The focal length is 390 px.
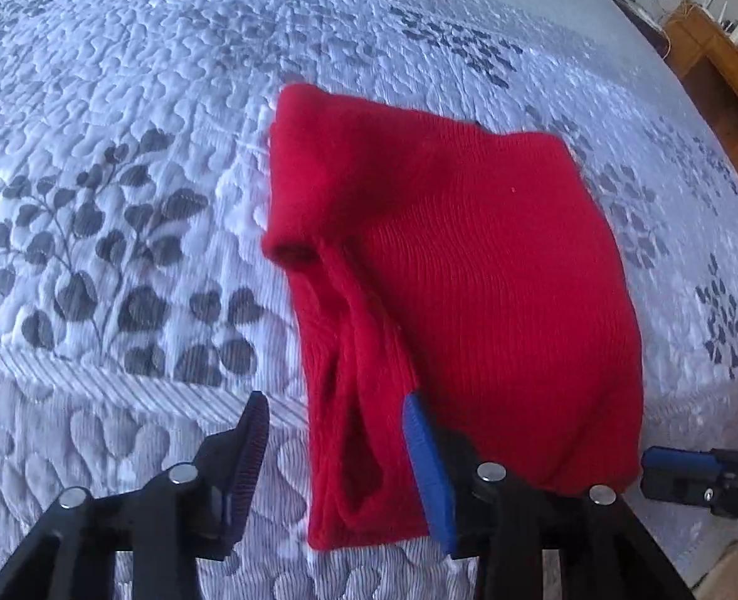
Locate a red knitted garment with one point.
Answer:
[461, 282]

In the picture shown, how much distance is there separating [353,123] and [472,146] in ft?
0.292

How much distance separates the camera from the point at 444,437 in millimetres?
95

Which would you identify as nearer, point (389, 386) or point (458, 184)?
point (389, 386)

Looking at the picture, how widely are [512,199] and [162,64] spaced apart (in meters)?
0.292

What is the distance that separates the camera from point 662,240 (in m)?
0.313

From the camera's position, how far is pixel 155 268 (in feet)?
0.589

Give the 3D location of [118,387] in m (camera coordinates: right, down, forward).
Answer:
(-0.115, 0.041, 0.148)

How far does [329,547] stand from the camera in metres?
0.144

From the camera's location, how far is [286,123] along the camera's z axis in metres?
0.193

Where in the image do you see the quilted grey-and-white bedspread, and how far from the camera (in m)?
(84, 123), 0.200 m

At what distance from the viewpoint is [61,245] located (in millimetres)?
161

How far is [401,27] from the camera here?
0.367 m

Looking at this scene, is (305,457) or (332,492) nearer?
(332,492)

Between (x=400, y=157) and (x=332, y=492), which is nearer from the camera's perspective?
(x=332, y=492)

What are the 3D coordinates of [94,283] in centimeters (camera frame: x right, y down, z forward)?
(-14.0, -0.8, 16.1)

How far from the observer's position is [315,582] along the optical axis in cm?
14.2

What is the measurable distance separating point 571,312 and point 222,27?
1.245 feet

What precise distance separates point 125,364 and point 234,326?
0.190 feet
